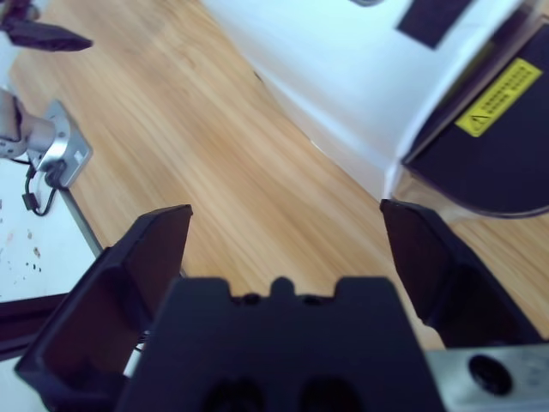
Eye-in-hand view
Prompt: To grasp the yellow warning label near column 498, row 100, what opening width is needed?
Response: 1.4 cm

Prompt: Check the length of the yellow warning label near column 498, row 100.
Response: 4.6 cm

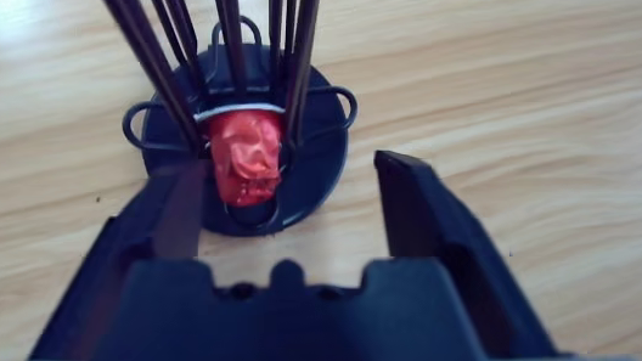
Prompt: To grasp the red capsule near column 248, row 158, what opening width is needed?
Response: 2.4 cm

